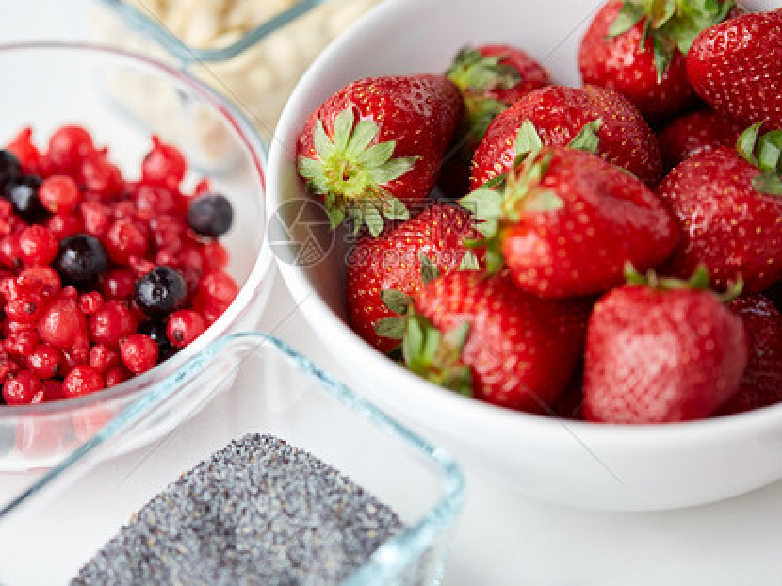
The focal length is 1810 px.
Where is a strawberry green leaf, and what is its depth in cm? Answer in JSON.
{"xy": [671, 8], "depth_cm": 42.9}
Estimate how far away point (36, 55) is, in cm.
50.9
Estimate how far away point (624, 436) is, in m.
0.360
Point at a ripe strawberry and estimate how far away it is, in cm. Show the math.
Location: (571, 223)
Edge pixels: (460, 202), (677, 232)
Size in pixels = √((677 − 460)² + (232 − 202)²) = 219 px
Real size ≈ 4.5 cm
Depth = focal length × real size / size in pixels = 1810 × 4.5 / 219 = 37.2 cm
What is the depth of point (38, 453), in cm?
42.2
